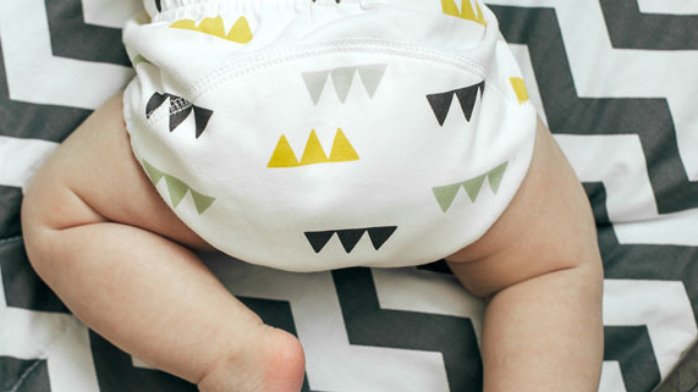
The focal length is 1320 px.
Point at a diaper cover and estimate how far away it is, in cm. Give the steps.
Pixel: (329, 111)
Endpoints: (124, 97), (534, 130)
Apparent size = √((534 − 124)² + (130 − 97)²) = 411 px
Physical size ≈ 22.0 cm
Distance = focal length × physical size ÷ apparent size = 1320 × 22.0 ÷ 411 = 70.7 cm
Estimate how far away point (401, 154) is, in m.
0.694
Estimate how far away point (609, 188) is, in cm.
83.0
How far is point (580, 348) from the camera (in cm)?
73.7
